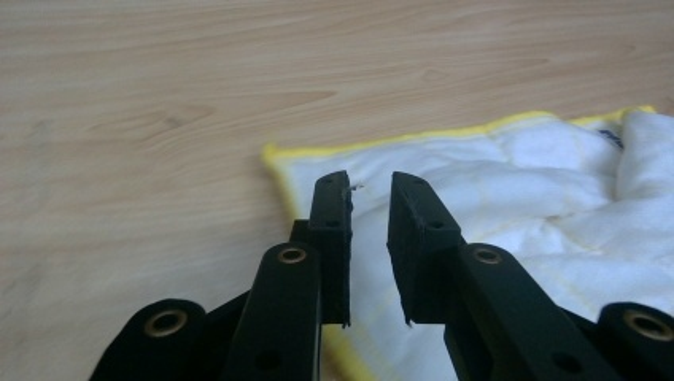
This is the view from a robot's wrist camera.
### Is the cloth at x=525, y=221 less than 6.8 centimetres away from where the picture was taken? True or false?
False.

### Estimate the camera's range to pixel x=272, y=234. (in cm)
15.8 centimetres.

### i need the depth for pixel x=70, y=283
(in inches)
The camera is 5.4 inches from pixel x=70, y=283.

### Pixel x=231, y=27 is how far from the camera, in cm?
23.7 centimetres or so.

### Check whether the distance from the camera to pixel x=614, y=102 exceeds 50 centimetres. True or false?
False.

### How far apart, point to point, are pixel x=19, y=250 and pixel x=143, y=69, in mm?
Roughly 117 millimetres.

